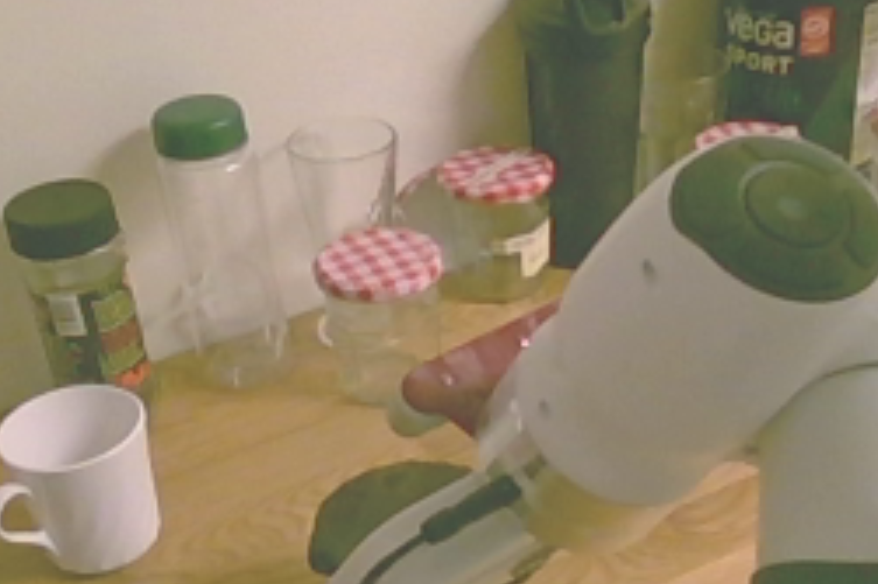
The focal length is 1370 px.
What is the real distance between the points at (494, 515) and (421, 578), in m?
0.042
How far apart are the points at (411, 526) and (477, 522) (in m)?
0.028
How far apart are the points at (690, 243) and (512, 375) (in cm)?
12.3
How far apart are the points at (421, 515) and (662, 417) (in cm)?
11.5
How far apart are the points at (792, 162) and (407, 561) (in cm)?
20.4
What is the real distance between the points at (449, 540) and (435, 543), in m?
0.017
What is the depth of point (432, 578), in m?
0.529
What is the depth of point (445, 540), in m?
0.535
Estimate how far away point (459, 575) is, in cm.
53.7
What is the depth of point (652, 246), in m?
0.439
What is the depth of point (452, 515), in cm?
52.2
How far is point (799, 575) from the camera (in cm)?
42.2
